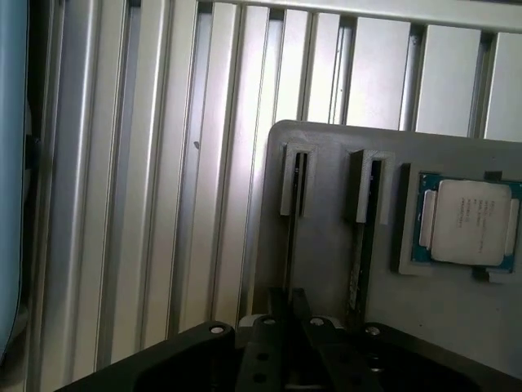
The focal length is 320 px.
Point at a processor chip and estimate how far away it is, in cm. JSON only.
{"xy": [471, 210], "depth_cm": 16.0}
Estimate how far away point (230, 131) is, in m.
0.180
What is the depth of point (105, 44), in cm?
17.9
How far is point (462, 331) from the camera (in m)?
0.175
